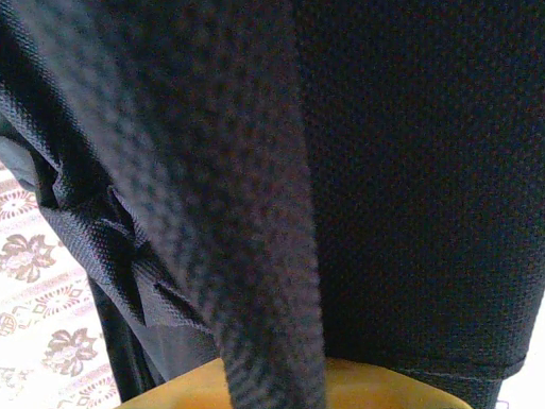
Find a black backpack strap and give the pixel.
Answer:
(248,217)

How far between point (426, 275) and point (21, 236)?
602 mm

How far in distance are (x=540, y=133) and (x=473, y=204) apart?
0.015m

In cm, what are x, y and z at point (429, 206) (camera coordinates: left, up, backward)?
(-2.8, 0.0, -7.2)

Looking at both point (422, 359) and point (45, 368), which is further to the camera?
point (45, 368)

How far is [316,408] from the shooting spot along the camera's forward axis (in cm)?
5.5

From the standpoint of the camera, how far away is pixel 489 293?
0.075 m

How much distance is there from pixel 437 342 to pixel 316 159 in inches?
1.71

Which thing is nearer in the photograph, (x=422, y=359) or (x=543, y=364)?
(x=422, y=359)

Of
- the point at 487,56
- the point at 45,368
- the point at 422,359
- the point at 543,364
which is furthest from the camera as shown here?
the point at 45,368

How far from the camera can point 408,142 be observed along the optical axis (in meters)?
0.068

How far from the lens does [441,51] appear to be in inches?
2.44

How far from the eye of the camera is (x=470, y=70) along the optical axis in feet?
0.204

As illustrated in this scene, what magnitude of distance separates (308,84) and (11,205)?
0.601m

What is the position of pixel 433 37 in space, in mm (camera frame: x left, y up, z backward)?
(-24, 25, -61)

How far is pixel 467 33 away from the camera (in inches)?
2.36

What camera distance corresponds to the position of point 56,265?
571 mm

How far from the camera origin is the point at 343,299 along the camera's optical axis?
3.19 inches
